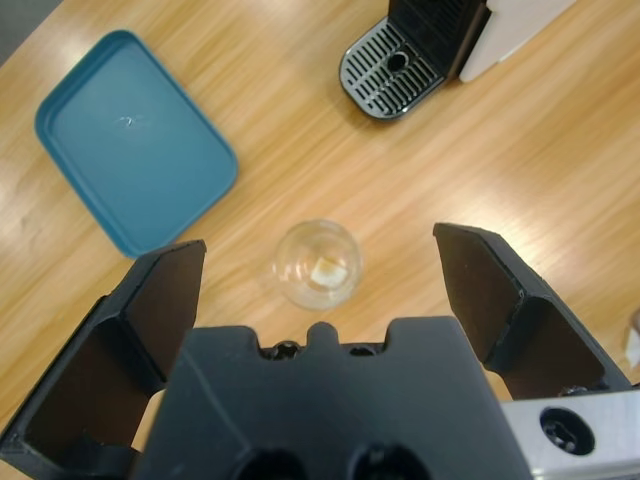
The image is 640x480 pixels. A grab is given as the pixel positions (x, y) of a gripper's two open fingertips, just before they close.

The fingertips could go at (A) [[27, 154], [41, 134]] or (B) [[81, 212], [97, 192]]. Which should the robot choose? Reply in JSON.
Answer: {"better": "B", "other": "finger_hits_object"}

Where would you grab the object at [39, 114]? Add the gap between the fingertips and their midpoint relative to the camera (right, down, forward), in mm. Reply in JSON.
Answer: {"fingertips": [[175, 103], [194, 85]], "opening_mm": 28, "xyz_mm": [-155, -181, 325]}

